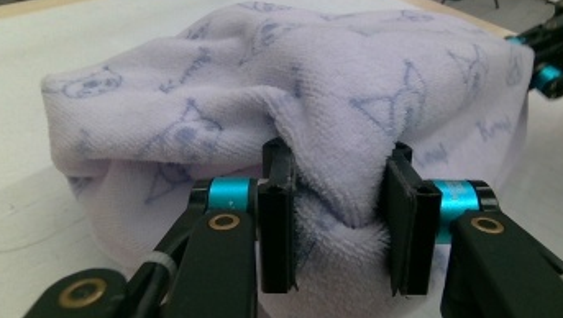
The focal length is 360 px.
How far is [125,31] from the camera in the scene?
0.312m

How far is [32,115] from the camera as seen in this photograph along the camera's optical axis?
0.745ft

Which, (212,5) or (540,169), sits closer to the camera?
(540,169)

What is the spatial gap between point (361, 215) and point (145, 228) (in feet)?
0.255

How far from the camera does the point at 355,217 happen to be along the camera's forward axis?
3.49 inches

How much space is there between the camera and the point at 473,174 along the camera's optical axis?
0.142m

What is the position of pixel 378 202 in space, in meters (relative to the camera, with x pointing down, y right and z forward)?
(0.011, 0.025, 0.091)

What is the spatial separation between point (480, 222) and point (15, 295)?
0.175 meters

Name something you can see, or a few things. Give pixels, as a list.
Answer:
- towel (296,82)

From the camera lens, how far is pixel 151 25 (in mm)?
325

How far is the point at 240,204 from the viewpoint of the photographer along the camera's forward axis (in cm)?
8.3

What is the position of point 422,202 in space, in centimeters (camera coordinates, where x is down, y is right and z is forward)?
(0.9, 3.0, 7.4)

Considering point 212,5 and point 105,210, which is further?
point 212,5

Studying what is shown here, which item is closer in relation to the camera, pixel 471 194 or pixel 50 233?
pixel 471 194

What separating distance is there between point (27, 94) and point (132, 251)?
0.583 ft

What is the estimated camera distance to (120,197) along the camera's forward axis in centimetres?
12.4

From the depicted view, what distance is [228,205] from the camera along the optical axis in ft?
0.272

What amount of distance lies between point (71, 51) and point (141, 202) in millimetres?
217
